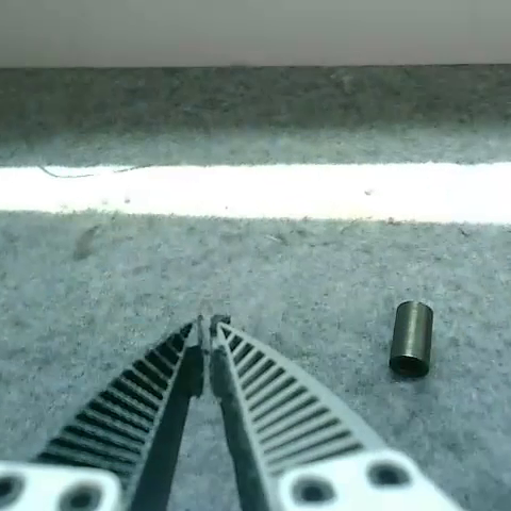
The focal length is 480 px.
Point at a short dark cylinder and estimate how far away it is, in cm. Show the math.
Pixel: (413, 330)
Edges: (408, 376), (415, 301)
Size in pixels = √((415 − 408)² + (376 − 301)²) = 75 px
Actual size ≈ 3.7 cm
Distance = focal length × actual size ÷ size in pixels = 480 × 3.7 ÷ 75 = 23.7 cm
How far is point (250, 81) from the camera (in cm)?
41.5
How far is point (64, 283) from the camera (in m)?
0.265
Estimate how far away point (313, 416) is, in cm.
8.8
